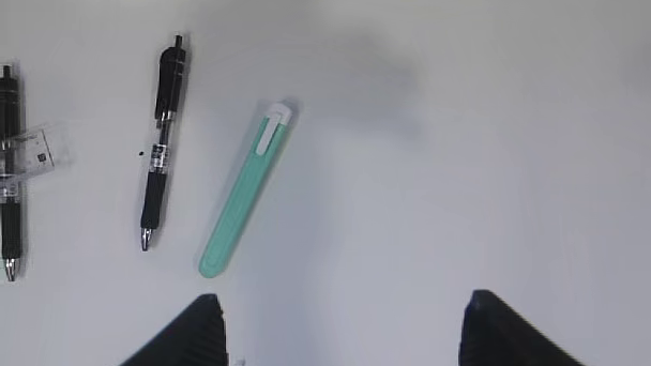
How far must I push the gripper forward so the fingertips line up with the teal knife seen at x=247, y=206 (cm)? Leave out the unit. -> 22.1
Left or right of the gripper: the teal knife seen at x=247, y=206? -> left
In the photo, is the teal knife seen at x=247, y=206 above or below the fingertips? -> above
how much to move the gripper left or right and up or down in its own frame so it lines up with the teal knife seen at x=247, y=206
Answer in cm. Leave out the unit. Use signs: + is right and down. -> [-5.7, 7.7]
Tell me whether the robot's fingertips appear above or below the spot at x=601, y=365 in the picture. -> above
